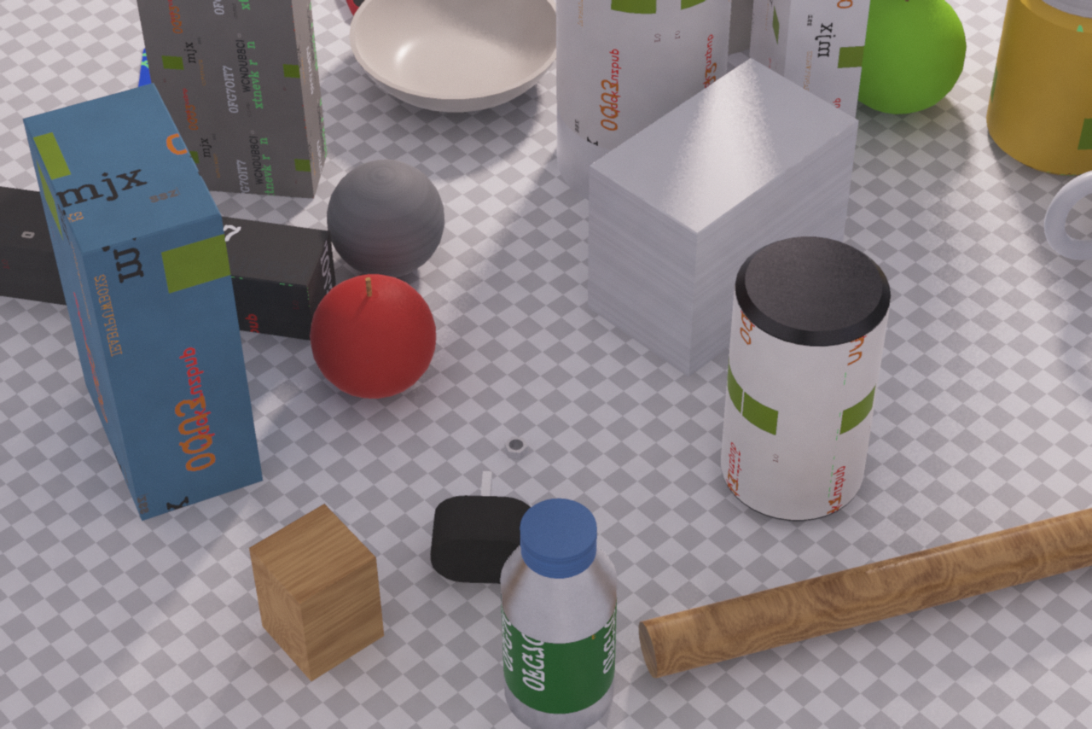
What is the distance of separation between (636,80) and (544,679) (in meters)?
0.331

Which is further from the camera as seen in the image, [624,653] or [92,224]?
[624,653]

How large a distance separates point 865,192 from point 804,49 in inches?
3.77

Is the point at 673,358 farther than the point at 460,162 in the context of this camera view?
No

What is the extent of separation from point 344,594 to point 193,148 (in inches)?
12.56

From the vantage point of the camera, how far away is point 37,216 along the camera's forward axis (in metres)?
1.055

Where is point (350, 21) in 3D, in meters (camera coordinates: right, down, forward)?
(-0.113, -0.198, 1.226)

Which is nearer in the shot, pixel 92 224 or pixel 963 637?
pixel 92 224

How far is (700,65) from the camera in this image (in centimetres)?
105.4

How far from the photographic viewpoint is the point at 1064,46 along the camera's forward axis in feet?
3.495

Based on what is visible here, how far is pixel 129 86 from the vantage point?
3.893 ft

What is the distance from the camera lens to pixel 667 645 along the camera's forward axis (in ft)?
2.918

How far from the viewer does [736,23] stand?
1.188 meters

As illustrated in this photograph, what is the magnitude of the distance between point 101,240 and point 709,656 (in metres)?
0.305

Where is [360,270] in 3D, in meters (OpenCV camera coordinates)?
(-0.093, -0.047, 1.058)

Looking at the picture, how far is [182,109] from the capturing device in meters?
1.085

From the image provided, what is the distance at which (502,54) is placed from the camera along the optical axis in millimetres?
1198
